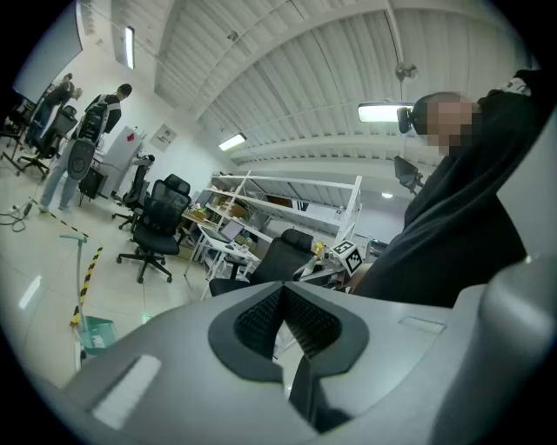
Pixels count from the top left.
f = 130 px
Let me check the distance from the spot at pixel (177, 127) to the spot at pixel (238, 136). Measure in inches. 79.5 in or so.
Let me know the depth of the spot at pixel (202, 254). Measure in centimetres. Looks like 221.3 cm.
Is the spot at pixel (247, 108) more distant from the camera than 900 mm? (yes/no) Yes.
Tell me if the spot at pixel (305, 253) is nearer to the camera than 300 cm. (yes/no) Yes.
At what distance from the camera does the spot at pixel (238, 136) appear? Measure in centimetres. The depth is 238.0 cm.
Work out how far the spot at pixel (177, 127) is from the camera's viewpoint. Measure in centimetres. I'd estimate 250.5 cm.
